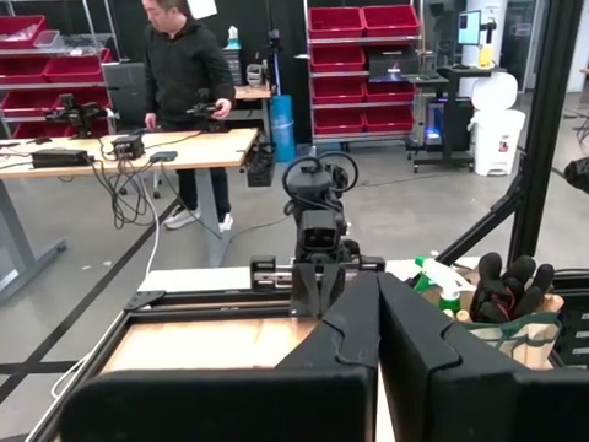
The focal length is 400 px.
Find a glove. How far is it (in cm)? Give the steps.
Location: (504, 301)
Opposite edges: (509, 319), (515, 261)
Size in pixels = √((515 − 509)² + (319 − 261)²) = 58 px
Actual size ≈ 7.7 cm
Distance from the camera = focal length × actual size ÷ size in pixels = 400 × 7.7 ÷ 58 = 53.1 cm
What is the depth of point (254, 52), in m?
4.386
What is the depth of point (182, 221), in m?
3.058
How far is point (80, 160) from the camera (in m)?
1.913
